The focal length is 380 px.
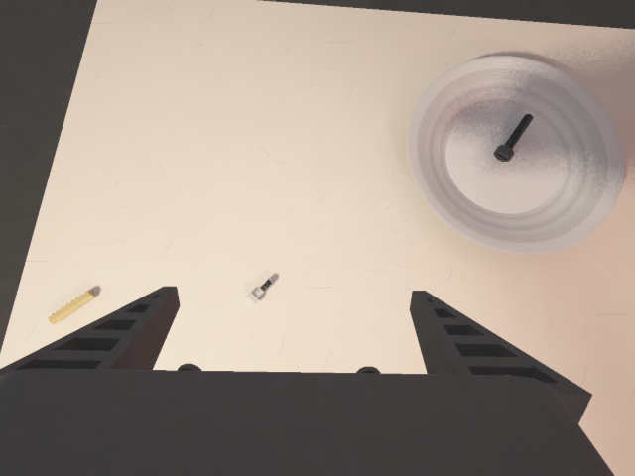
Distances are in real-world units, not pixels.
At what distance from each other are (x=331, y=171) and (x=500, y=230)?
154 millimetres

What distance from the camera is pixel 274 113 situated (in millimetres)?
359

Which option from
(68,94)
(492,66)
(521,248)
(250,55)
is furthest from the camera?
(68,94)

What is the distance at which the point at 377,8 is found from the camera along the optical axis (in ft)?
4.943

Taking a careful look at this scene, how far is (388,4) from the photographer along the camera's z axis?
4.958 feet

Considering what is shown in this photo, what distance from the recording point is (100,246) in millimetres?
329

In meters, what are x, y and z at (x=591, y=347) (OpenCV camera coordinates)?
(0.225, 0.090, 0.310)

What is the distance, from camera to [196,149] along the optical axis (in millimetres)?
350

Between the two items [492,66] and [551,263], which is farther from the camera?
[492,66]

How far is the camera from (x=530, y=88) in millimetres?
351

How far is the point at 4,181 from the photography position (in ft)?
4.375

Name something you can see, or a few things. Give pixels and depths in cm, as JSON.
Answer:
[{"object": "bolt", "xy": [259, 292], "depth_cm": 31.2}]

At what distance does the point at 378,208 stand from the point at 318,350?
0.436 ft

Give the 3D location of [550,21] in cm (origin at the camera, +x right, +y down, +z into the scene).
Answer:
(92.2, -85.9, 149.3)

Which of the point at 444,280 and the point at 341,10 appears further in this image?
the point at 341,10

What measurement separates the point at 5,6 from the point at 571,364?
7.050 ft

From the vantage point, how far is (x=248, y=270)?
32.4cm

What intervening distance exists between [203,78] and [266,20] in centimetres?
9.0
